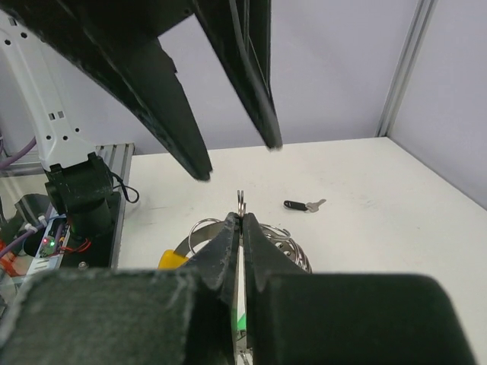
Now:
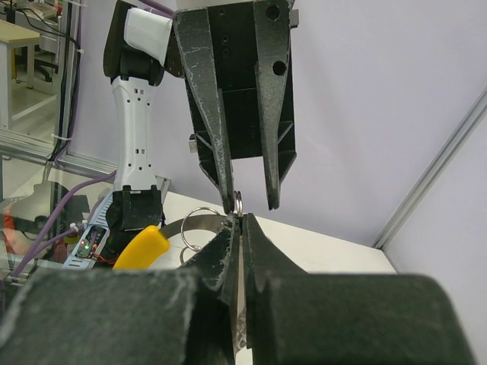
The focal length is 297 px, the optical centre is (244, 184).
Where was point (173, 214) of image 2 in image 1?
[145, 179]
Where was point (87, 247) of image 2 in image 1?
[52, 244]
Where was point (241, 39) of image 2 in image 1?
out of view
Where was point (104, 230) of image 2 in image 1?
[65, 220]
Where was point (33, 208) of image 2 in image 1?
out of view
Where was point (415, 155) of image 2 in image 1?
[394, 12]
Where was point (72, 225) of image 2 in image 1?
[28, 226]
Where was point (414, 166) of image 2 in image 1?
[396, 27]
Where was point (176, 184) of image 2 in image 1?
[141, 145]
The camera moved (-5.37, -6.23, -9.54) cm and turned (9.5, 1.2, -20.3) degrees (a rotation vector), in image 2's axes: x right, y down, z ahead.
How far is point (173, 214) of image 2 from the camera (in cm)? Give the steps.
Match in image 1: (145, 179)
Lens distortion: small
With the camera's turn undone = (145, 179) rotated by (-9.5, -1.2, 20.3) degrees = (137, 192)
Parallax in x = 137 − 173 = -36 px
Pixels from centre = 137 − 244 = -107 px
Depth = (focal length × move right − pixels from centre × move ahead) ÷ parallax = (297 × (-5.37) − (-107) × (-9.54)) ÷ (-36) = (-1594.89 − 1020.78) ÷ (-36) = -2615.67 ÷ (-36) = 72.7 cm
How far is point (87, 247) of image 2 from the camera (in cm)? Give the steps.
Match in image 1: (52, 244)
Lens distortion: small
With the camera's turn undone = (52, 244) rotated by (-9.5, -1.2, 20.3) degrees = (19, 221)
Parallax in x = 19 − 87 = -68 px
Pixels from centre = 19 − 244 = -225 px
Depth = (focal length × move right − pixels from centre × move ahead) ÷ parallax = (297 × (-5.37) − (-225) × (-9.54)) ÷ (-68) = (-1594.89 − 2146.5) ÷ (-68) = -3741.39 ÷ (-68) = 55.0 cm
